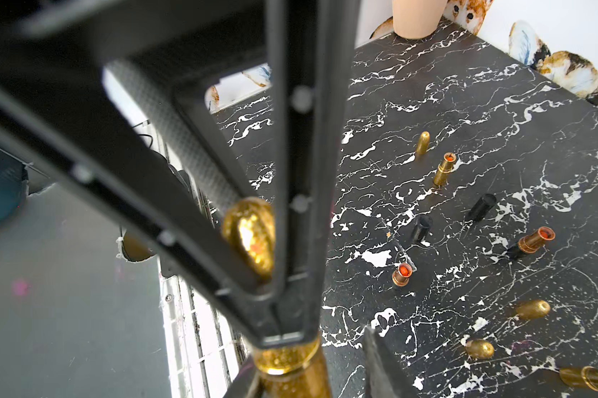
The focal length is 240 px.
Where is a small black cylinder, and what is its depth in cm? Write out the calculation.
Position in the image: (487, 200)
Edge pixels: (470, 220), (493, 195)
Span in the image = √((493 − 470)² + (220 − 195)²) = 34 px
Actual span ≈ 4.6 cm
Distance from the camera = focal length × actual span ÷ span in the image = 240 × 4.6 ÷ 34 = 32.5 cm
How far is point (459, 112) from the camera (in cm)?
47.1
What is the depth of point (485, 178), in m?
0.396
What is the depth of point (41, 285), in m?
0.411
